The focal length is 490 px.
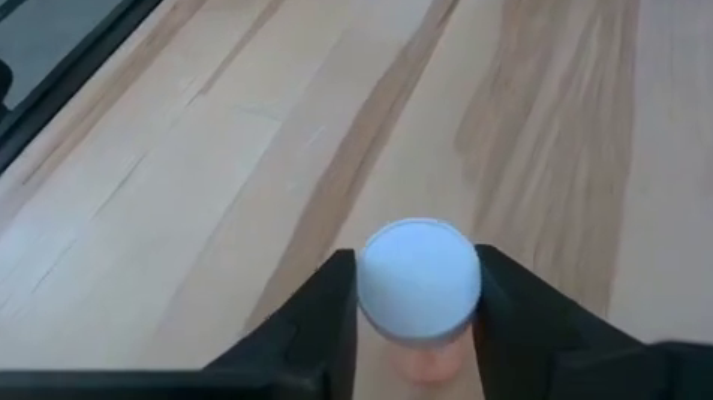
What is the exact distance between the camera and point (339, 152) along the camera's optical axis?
19.0cm

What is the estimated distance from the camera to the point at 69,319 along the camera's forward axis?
16.3 centimetres

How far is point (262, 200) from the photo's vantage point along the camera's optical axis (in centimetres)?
18.2

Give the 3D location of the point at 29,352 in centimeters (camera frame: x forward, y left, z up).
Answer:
(15.9, 10.9, -5.1)

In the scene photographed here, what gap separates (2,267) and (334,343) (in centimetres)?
16.5

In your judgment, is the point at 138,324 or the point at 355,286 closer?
the point at 355,286

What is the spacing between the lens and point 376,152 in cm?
18.9

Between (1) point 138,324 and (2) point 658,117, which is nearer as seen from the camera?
(1) point 138,324

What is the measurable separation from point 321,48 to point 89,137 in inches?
4.28

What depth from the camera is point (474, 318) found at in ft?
0.262

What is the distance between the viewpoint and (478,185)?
0.179 metres

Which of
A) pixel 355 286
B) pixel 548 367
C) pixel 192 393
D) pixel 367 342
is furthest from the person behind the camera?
pixel 367 342

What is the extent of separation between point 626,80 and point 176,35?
0.670 feet

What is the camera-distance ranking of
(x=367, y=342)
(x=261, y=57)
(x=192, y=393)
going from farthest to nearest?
(x=261, y=57), (x=367, y=342), (x=192, y=393)

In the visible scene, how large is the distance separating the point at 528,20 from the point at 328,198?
0.415 feet

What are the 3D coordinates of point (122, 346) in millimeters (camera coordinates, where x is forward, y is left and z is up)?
(158, 77, -48)

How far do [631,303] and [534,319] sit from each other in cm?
10.4

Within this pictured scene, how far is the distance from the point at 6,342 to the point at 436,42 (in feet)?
0.665

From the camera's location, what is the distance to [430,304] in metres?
0.095

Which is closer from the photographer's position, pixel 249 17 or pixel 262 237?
pixel 262 237

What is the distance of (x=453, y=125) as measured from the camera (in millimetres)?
193

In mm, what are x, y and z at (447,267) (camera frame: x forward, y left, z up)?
(97, -18, -13)

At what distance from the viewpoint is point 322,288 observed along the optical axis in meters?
0.085
